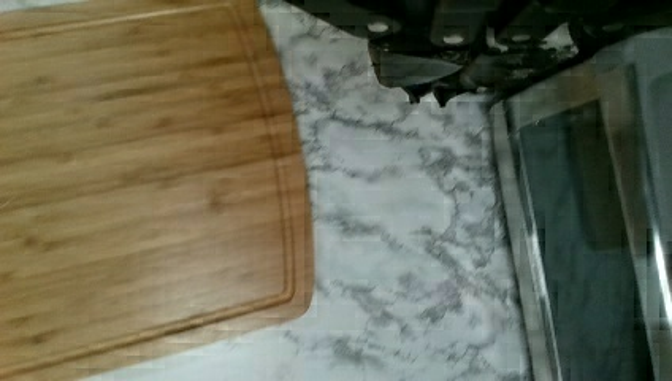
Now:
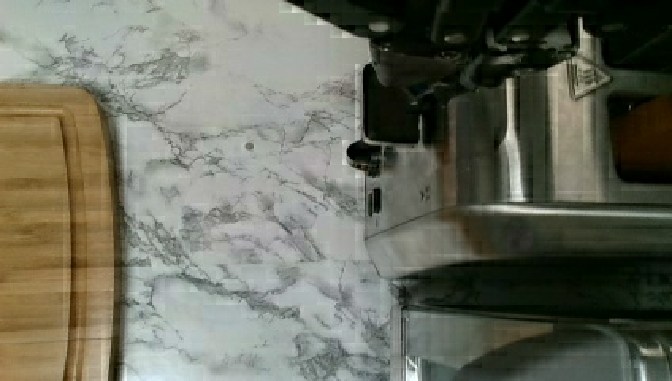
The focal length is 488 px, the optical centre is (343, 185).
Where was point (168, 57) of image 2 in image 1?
out of view
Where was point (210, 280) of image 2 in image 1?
[352, 118]
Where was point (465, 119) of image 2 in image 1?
out of view
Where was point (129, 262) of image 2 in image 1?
[295, 113]
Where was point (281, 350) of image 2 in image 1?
[411, 161]
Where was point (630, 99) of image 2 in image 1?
out of view
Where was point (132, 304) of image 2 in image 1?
[305, 142]
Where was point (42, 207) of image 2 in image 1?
[232, 77]
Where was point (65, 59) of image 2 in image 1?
out of view
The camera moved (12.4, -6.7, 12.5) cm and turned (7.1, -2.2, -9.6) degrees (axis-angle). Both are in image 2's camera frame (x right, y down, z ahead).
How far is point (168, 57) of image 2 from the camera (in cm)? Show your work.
Match in image 1: out of view, so can't triangulate
Depth by eye ≈ 36.3 cm
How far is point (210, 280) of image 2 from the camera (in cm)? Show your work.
Match in image 1: (352, 118)
Lens distortion: small
Without the rotation = (352, 118) rotated by (-7.1, 2.2, 9.6) degrees = (376, 183)
Disparity in x = 376 − 210 = 166 px
Pixels from centre = 376 − 343 = 33 px
Depth = (focal length × move right − pixels from centre × move ahead) ÷ disparity = (488 × 12.4 − 33 × 12.5) ÷ 166 = (6051.2 − 412.5) ÷ 166 = 5638.7 ÷ 166 = 34.0 cm
